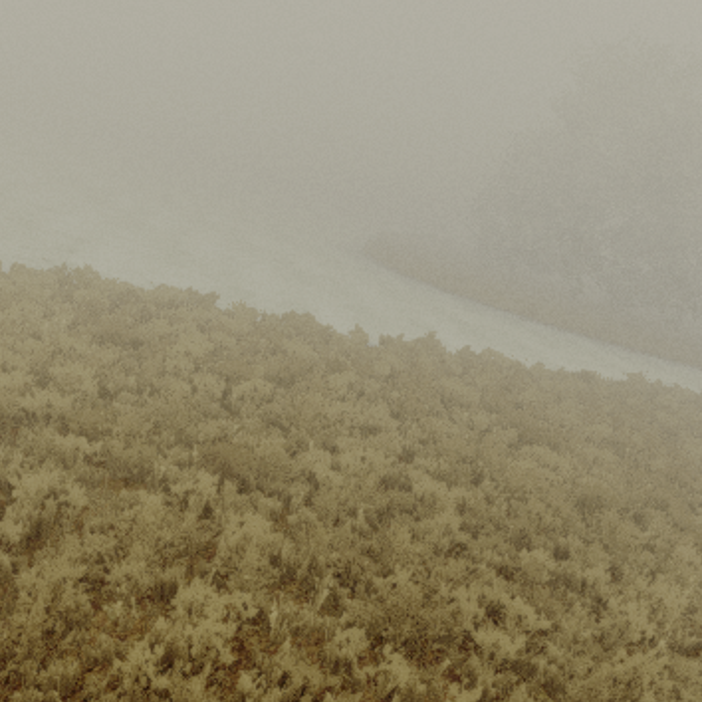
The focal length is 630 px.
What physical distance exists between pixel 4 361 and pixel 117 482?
3.38 m

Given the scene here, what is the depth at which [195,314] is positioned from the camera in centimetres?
1446

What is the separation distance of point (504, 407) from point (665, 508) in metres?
4.14

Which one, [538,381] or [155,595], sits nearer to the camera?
[155,595]

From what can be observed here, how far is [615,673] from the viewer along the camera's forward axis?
5.43 m

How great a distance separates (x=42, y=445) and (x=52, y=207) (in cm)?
2229

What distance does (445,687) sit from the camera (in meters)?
5.54

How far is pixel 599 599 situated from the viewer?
7374 millimetres

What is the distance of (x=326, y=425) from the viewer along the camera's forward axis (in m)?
10.1

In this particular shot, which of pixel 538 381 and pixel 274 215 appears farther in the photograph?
pixel 274 215

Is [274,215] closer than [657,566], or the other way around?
[657,566]

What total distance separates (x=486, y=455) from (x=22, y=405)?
22.2ft

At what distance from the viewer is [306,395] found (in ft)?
34.3

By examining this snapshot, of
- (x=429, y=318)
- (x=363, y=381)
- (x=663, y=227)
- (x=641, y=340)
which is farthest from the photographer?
(x=663, y=227)

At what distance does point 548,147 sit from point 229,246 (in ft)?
92.3

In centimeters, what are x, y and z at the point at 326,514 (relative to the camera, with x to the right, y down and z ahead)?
(-30, 205, 770)

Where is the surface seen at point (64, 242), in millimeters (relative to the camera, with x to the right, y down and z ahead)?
(-9096, -3302, 21289)

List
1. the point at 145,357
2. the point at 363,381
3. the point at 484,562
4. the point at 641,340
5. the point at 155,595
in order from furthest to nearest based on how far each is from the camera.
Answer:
the point at 641,340, the point at 363,381, the point at 145,357, the point at 484,562, the point at 155,595

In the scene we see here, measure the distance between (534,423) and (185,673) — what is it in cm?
950
